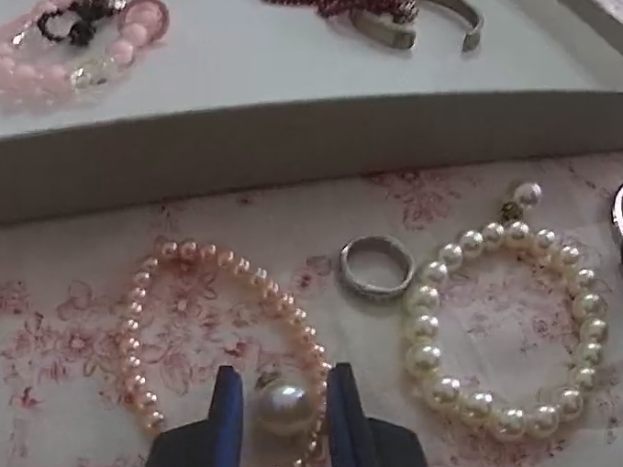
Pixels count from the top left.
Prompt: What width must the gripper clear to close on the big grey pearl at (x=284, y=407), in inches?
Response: Around 0.5 in

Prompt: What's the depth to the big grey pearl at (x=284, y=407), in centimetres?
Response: Around 12.3 cm

